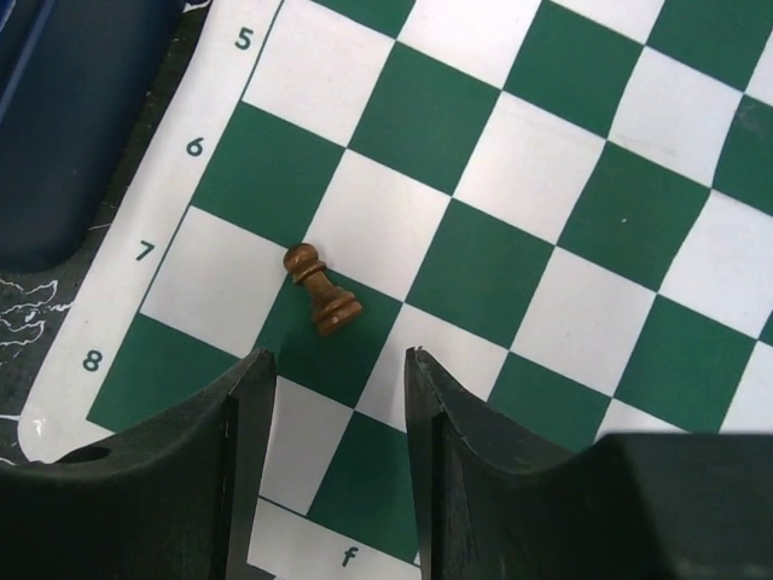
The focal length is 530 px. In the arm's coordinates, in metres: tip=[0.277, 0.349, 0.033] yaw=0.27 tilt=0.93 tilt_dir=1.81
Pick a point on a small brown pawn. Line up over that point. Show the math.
Small brown pawn: at (335, 305)
Where the gripper would land: (335, 354)
Offset right in the image ≈ 0.000 m
Offset up in the image ≈ 0.015 m
Image right, in the arm's axes = (cos(yaw), sin(yaw)) = (cos(0.27), sin(0.27)) = (0.964, 0.267)
Image up, in the arm's axes = (-sin(yaw), cos(yaw)) = (-0.267, 0.964)
Move = offset right · image right + offset up · image up = 0.000 · (0.964, 0.267) + 0.015 · (-0.267, 0.964) = (-0.004, 0.014) m
Goal = tip + move = (0.277, 0.349) + (-0.004, 0.014) = (0.273, 0.363) m
Length of the move = √((-0.004)² + 0.014²) = 0.015 m
Lined up already (within 0.02 m)? 0.015 < 0.02, so yes
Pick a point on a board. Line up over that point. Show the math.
Board: at (567, 172)
Where the gripper would land: (335, 354)
Offset right in the image ≈ 0.074 m
Offset up in the image ≈ 0.057 m
Image right, in the arm's axes = (cos(yaw), sin(yaw)) = (cos(0.27), sin(0.27)) = (0.964, 0.267)
Image up, in the arm's axes = (-sin(yaw), cos(yaw)) = (-0.267, 0.964)
Move = offset right · image right + offset up · image up = 0.074 · (0.964, 0.267) + 0.057 · (-0.267, 0.964) = (0.056, 0.075) m
Goal = tip + move = (0.277, 0.349) + (0.056, 0.075) = (0.333, 0.424) m
Length of the move = √(0.056² + 0.075²) = 0.094 m
Lined up already (within 0.02 m)? 0.094 ≥ 0.02, so no
